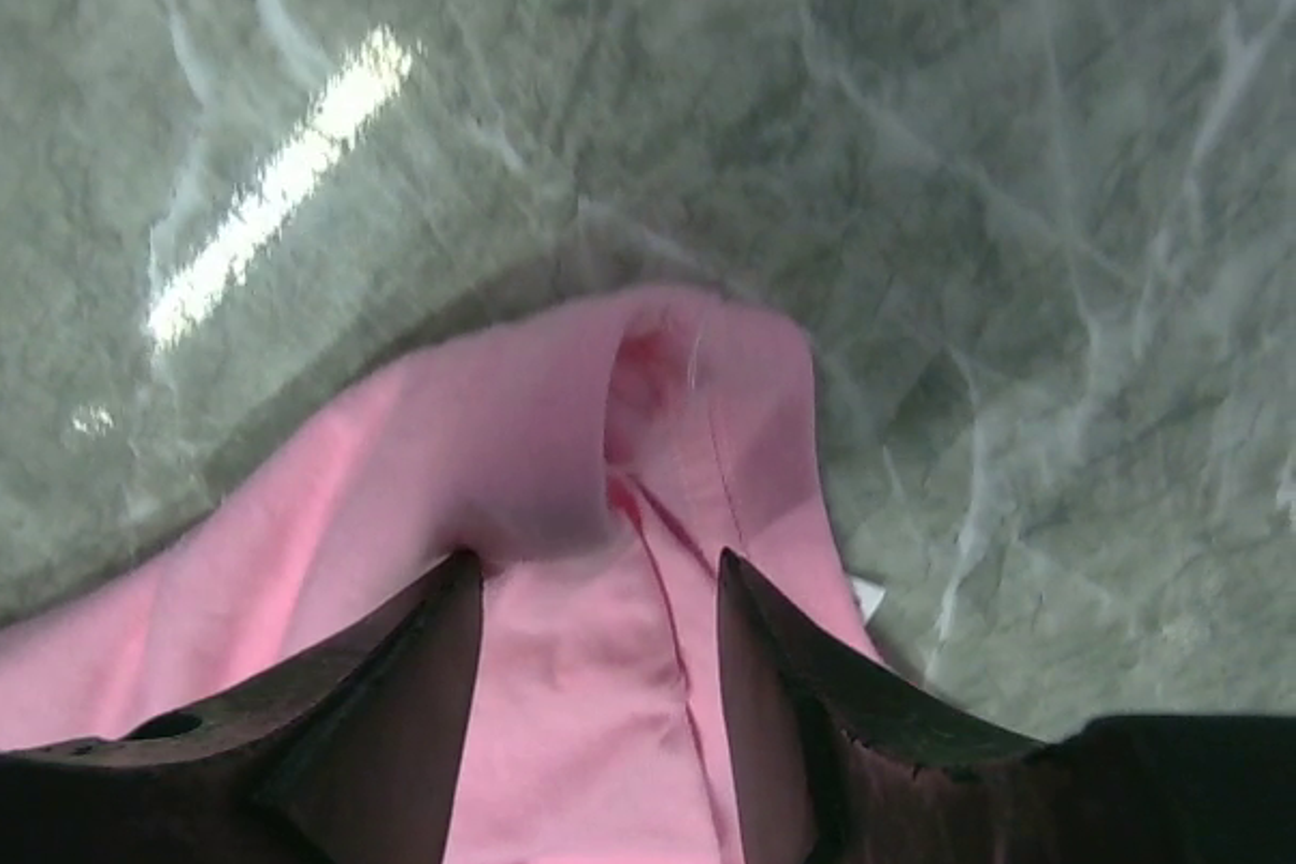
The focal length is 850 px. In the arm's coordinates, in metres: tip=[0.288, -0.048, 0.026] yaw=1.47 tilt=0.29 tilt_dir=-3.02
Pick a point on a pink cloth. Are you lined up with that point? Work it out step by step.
Pink cloth: at (620, 437)
Spot straight below the gripper: (601, 536)
Gap right in the picture ≈ 0.003 m
Gap up in the picture ≈ 0.018 m
Picture right, in the arm's axes = (cos(yaw), sin(yaw)) = (cos(1.47), sin(1.47)) = (0.101, 0.995)
Picture up, in the arm's axes = (-sin(yaw), cos(yaw)) = (-0.995, 0.101)
Move = gap right × picture right + gap up × picture up = 0.003 × (0.101, 0.995) + 0.018 × (-0.995, 0.101) = (-0.018, 0.005) m
Goal = tip + move = (0.288, -0.048) + (-0.018, 0.005) = (0.270, -0.043) m
Distance to move = √((-0.018)² + 0.005²) = 0.019 m
Lined up (within 0.02 m)? 0.019 < 0.02, so yes
